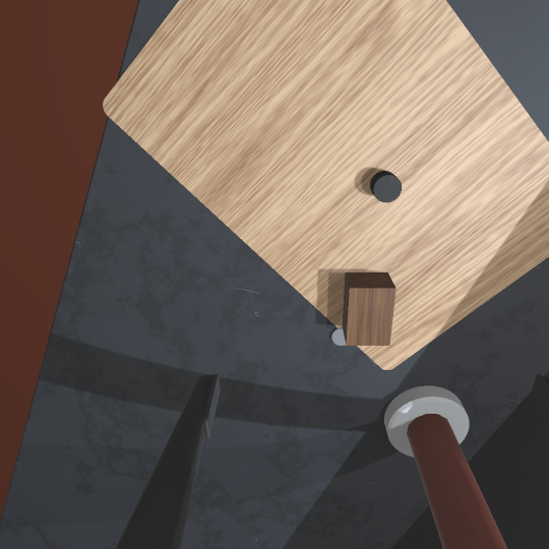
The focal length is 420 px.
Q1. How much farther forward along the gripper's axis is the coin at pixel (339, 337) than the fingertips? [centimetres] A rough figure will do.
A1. approx. 28 centimetres

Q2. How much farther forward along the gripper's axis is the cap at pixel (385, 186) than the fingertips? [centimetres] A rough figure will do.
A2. approx. 27 centimetres

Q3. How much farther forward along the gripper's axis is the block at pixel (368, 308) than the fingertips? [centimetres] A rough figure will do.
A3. approx. 25 centimetres

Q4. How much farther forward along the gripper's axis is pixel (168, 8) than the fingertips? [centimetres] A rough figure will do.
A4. approx. 30 centimetres

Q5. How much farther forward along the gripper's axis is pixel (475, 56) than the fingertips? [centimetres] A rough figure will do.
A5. approx. 29 centimetres

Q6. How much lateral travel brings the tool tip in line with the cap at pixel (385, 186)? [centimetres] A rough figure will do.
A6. right 6 centimetres

